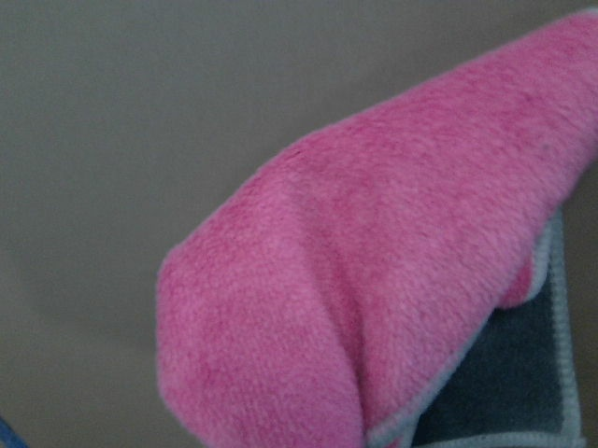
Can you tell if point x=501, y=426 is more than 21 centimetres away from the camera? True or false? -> False
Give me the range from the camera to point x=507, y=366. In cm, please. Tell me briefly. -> Point x=507, y=366 sits 16.0 centimetres from the camera.
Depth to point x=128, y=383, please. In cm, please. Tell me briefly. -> Point x=128, y=383 sits 19.3 centimetres from the camera.
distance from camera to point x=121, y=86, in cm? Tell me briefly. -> Point x=121, y=86 sits 15.9 centimetres from the camera.
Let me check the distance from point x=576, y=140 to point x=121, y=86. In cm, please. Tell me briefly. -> A straight line from point x=576, y=140 to point x=121, y=86 would be 15.5 centimetres long.
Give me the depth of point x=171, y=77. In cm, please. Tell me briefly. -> The range from the camera to point x=171, y=77 is 15.8 centimetres.
